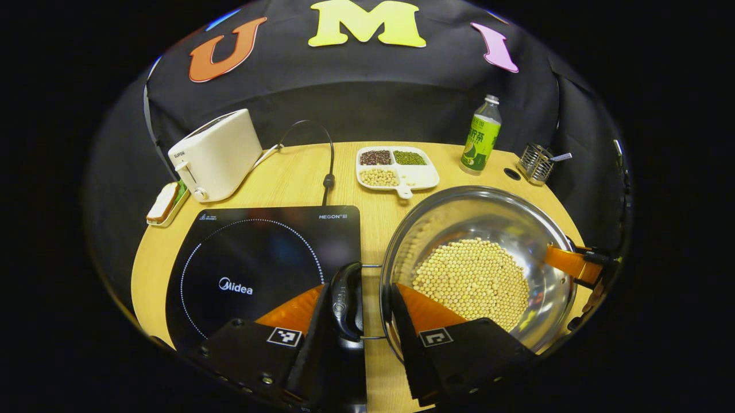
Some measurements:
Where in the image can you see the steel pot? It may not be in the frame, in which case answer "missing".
column 479, row 261
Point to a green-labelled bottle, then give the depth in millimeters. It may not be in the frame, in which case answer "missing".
column 481, row 136, 283 millimeters
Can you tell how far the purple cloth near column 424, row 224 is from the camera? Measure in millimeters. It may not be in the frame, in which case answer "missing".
missing
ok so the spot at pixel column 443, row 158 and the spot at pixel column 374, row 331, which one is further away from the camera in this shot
The spot at pixel column 443, row 158
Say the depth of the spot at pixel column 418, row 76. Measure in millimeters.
About 386 millimeters
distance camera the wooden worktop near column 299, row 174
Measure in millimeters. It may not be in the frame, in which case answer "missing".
About 353 millimeters
